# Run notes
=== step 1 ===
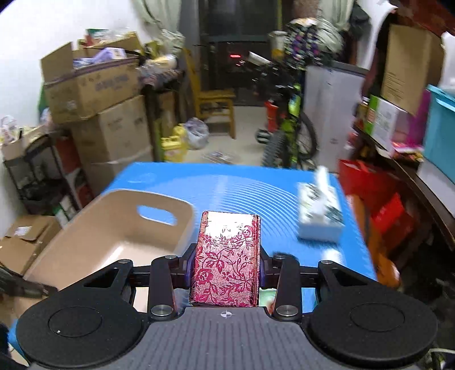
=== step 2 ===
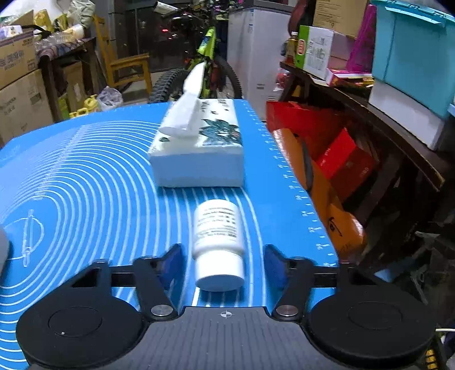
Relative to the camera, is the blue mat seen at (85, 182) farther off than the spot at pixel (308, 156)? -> no
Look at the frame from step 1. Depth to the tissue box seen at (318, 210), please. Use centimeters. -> 36.6cm
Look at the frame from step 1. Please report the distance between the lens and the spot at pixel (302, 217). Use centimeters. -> 39.2cm
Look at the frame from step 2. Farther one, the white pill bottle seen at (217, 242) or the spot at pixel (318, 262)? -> the spot at pixel (318, 262)
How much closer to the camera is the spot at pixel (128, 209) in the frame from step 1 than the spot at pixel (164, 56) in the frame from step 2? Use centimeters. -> 199.4cm
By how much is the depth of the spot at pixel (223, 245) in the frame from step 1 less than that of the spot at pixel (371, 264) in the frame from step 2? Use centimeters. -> 46.7cm
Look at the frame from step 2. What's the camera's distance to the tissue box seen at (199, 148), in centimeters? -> 18.8cm
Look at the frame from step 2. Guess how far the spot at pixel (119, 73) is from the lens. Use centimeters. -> 156.2cm
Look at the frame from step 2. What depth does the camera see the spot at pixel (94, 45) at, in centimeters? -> 112.7cm
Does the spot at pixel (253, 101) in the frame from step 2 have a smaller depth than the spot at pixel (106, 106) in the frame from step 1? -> no
